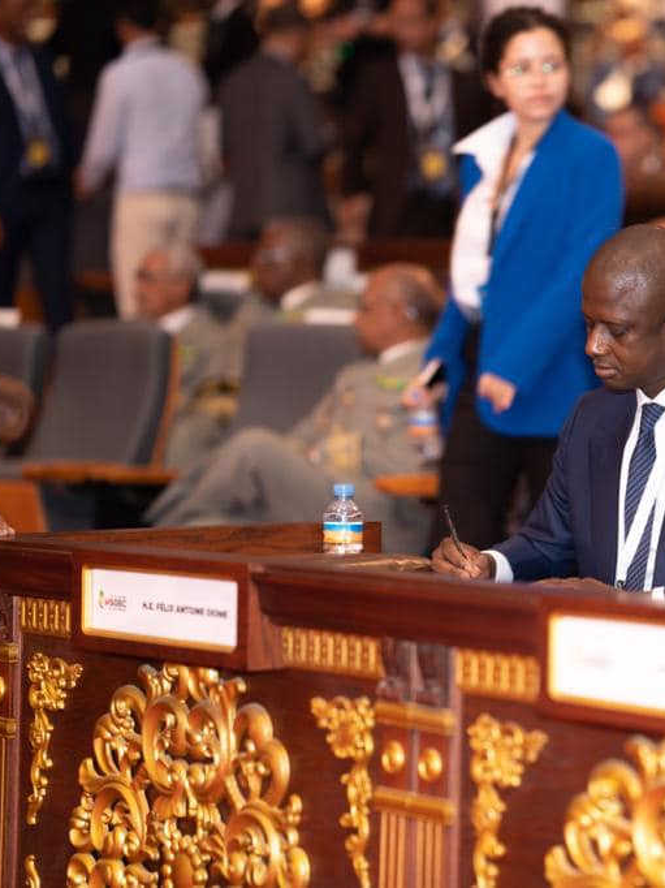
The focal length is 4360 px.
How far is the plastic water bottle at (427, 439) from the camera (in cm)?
1168.7
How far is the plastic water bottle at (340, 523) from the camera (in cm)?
748.8
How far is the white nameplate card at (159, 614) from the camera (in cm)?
662.1
